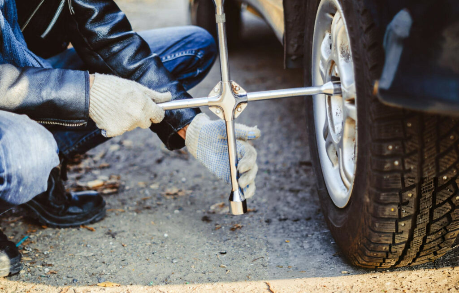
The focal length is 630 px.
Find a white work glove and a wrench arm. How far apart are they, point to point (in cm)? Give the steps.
White work glove: pixel (217, 150), depth ~ 128.8 cm
Wrench arm: pixel (260, 96), depth ~ 118.7 cm
Offset across the image ~ 13.0 cm
Depth offset = 128.8 - 118.7 = 10.1 cm
Distance = sqrt(offset across the image**2 + depth offset**2) = sqrt(13.0**2 + 10.1**2) = 16.5 cm
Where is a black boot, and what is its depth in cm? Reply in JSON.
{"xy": [65, 205], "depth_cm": 144.2}
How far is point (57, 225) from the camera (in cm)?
142.2
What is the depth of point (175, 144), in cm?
136.6
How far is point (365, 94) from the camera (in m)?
1.05
